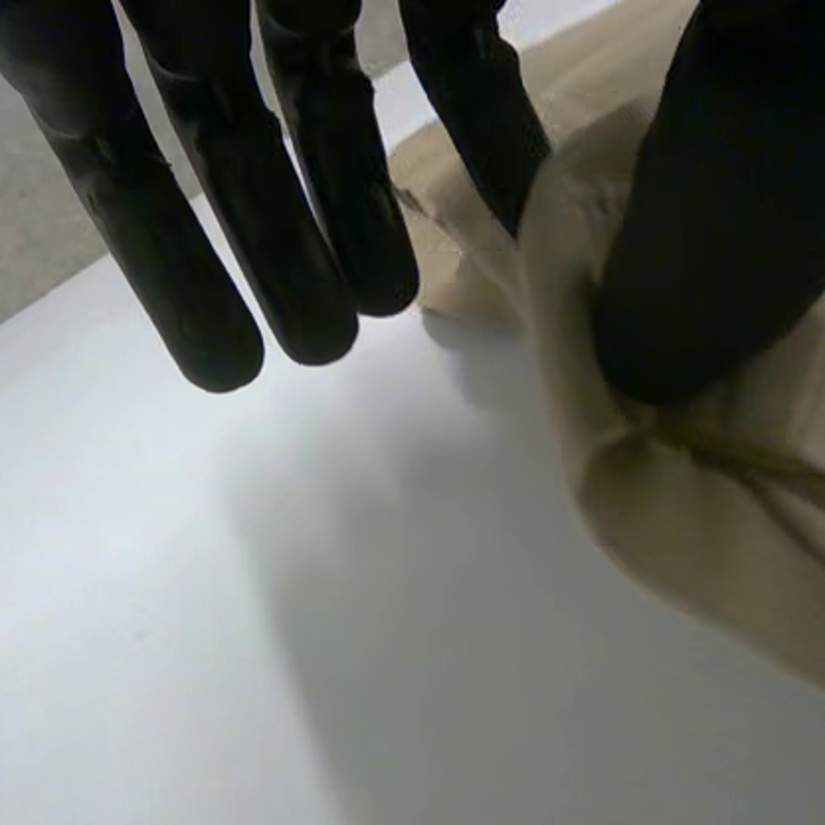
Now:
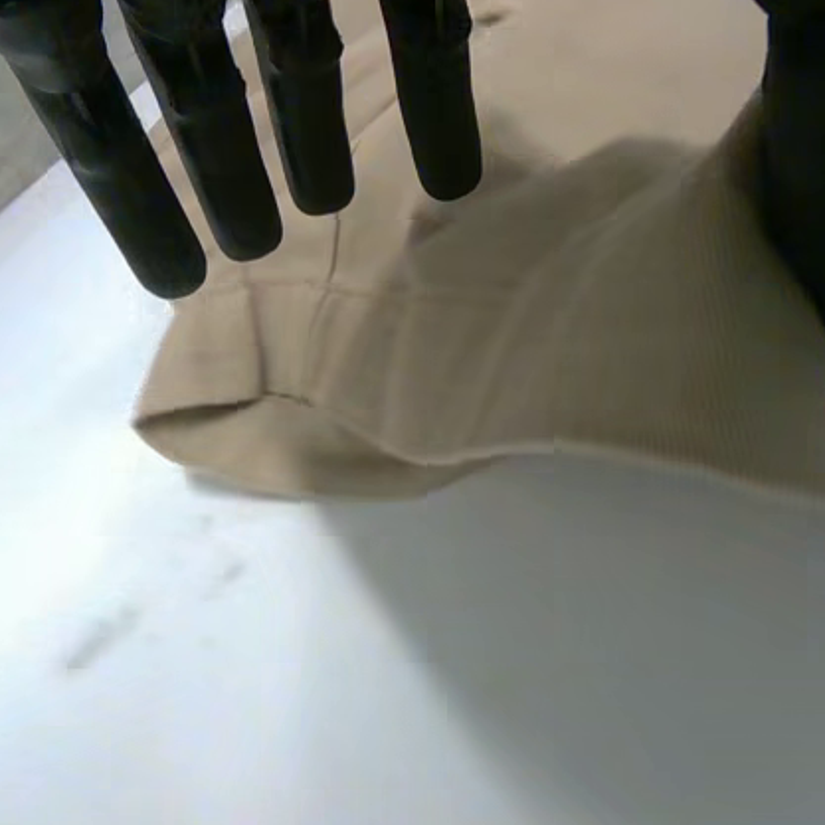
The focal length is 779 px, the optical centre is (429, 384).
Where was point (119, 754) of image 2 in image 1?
out of view
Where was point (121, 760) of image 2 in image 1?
out of view
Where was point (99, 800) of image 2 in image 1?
out of view
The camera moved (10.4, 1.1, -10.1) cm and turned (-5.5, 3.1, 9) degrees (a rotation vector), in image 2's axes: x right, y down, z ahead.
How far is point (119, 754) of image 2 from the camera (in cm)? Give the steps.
Match in image 1: out of view, so can't triangulate
Estimated depth ≈ 18.8 cm
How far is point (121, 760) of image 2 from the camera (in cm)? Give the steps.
Match in image 1: out of view, so can't triangulate
Estimated depth ≈ 18.7 cm
